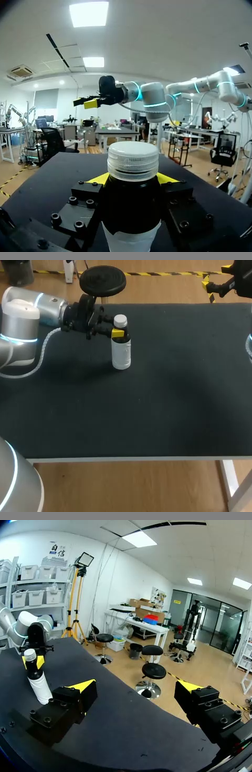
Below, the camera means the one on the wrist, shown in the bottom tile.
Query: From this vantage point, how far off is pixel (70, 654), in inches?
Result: 24.2
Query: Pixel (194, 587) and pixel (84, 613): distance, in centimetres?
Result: 467.3
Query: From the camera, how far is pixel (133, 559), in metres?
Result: 2.565
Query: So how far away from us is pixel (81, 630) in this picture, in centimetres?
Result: 226.1
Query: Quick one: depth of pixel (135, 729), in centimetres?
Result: 24.7
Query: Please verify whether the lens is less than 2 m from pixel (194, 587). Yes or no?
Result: no
